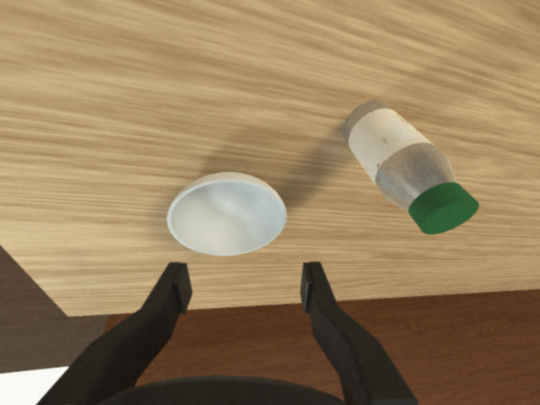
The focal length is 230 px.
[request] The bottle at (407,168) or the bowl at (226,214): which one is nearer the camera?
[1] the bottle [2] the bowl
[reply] [1]
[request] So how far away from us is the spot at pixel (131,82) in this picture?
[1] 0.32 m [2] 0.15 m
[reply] [2]
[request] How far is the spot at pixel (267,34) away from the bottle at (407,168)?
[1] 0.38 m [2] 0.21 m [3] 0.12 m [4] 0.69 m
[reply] [3]
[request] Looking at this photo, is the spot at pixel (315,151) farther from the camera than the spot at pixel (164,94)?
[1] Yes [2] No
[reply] [1]
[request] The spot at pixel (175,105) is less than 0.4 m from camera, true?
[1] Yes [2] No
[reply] [1]
